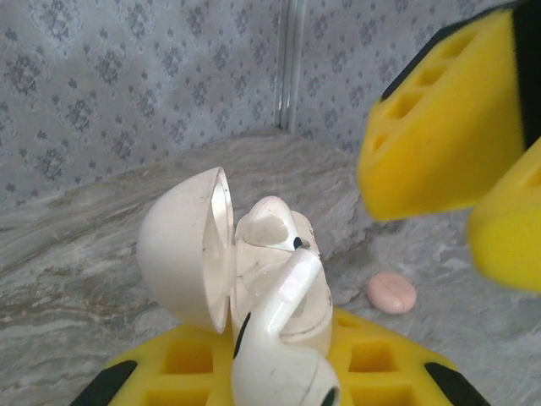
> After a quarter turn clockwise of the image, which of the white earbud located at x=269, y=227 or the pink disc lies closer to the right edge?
the white earbud
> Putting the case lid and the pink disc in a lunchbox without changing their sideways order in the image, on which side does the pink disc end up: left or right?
right
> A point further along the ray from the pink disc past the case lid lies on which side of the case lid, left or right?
left
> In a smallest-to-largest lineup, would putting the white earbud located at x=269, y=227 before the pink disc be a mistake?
no
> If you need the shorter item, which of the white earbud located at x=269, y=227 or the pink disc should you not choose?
the pink disc
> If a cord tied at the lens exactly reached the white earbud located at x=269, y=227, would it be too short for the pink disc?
yes
